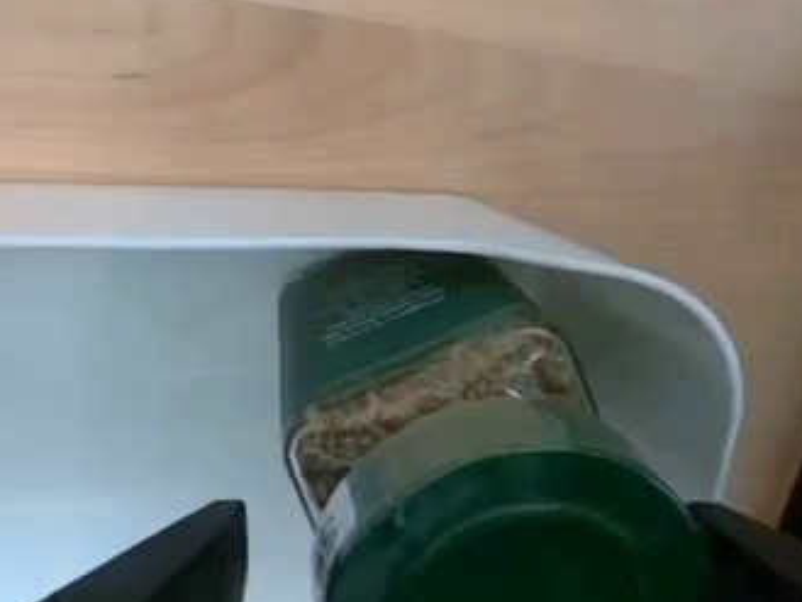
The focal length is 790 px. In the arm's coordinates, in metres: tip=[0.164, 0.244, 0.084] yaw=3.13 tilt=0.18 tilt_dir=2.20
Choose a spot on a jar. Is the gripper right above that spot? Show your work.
Jar: at (464, 537)
Spot straight below the gripper: (465, 528)
Error right in the picture ≈ -0.005 m
Error up in the picture ≈ 0.014 m
Picture right, in the arm's axes = (cos(yaw), sin(yaw)) = (cos(3.13), sin(3.13)) = (-1.000, 0.012)
Picture up, in the arm's axes = (-sin(yaw), cos(yaw)) = (-0.012, -1.000)
Move = error right · picture right + error up · picture up = -0.005 · (-1.000, 0.012) + 0.014 · (-0.012, -1.000) = (0.005, -0.014) m
Goal = tip + move = (0.164, 0.244) + (0.005, -0.014) = (0.169, 0.230) m
Distance to move = √(0.005² + (-0.014)²) = 0.015 m
Lined up (within 0.02 m)? 0.015 < 0.02, so yes
